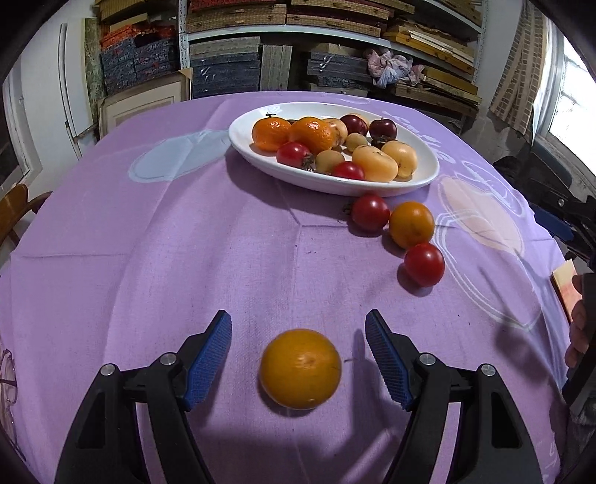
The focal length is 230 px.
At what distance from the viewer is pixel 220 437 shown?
0.084m

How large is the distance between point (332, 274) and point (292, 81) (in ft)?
4.665

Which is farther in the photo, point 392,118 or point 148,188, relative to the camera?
point 392,118

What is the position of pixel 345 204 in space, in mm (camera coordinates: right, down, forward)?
(41, -44, 200)

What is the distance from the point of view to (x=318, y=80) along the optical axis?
101.0cm

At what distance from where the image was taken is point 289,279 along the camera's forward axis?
0.489 ft

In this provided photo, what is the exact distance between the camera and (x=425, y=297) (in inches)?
5.73

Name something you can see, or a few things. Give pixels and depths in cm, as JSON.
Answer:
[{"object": "loose orange", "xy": [300, 369], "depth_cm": 8.9}]

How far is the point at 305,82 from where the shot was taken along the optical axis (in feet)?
3.564

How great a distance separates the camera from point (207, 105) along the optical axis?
1.426 feet

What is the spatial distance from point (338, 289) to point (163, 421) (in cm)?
12.4

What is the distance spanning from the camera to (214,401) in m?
0.097

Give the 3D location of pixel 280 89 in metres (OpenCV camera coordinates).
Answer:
(-0.108, -0.944, 1.072)

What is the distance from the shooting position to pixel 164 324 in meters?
0.122

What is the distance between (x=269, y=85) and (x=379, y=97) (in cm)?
65.1

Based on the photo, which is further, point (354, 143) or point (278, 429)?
point (354, 143)

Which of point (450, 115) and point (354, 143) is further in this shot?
point (450, 115)

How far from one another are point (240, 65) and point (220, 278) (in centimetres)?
131.8
